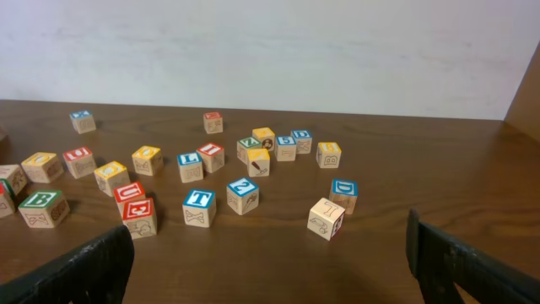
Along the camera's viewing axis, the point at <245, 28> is 54 centimetres out.
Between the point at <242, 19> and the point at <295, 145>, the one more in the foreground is the point at <295, 145>.
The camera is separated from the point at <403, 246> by 31 centimetres.
